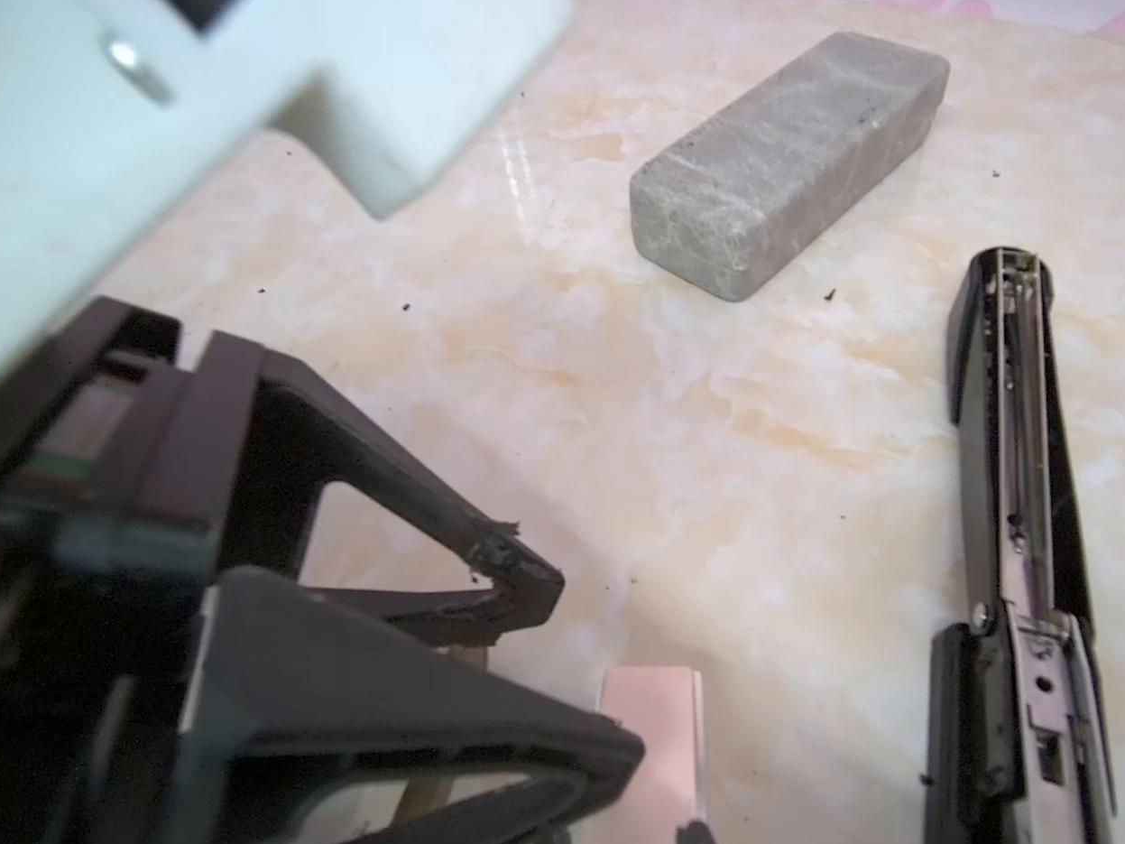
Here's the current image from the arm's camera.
Prompt: Test: the grey block width greater than 5 centimetres?
Response: Yes

Prompt: Tell me how long the grey block is, end to end. Report lengths in cm. Leave out the unit.
Response: 16.1

Prompt: Give me the depth of the grey block. Report lengths in cm. Leave out the unit.
Response: 24.5

